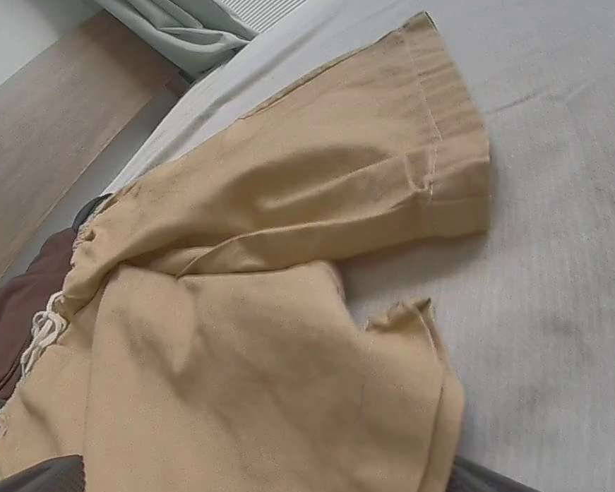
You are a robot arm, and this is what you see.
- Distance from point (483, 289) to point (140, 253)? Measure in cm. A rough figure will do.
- Around 19 centimetres.
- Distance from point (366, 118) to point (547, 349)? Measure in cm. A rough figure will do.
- Around 14 centimetres.
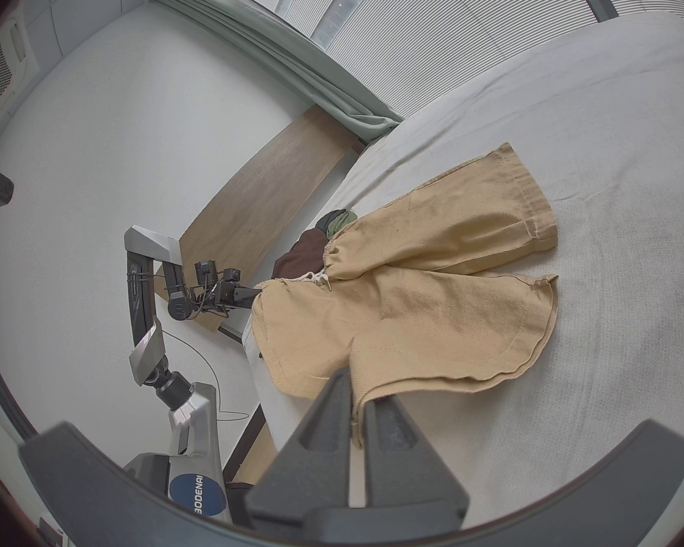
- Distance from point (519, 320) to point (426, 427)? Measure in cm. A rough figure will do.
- Around 13 centimetres.
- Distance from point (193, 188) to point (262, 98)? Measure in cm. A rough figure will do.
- Around 71 centimetres.
